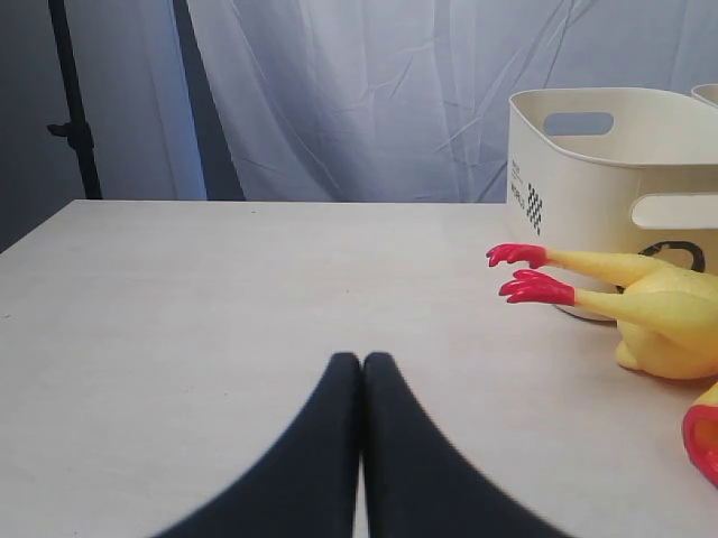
Suppose the small rubber chicken located at (664, 311) gets flicked horizontally so it crosses the whole picture before leaving. Does it go right or left?
left
For 'the gripper does not have the small rubber chicken located at (664, 311) on its ___ side' to be inaccurate in the camera view, which word goes in the blank, left or right?
right
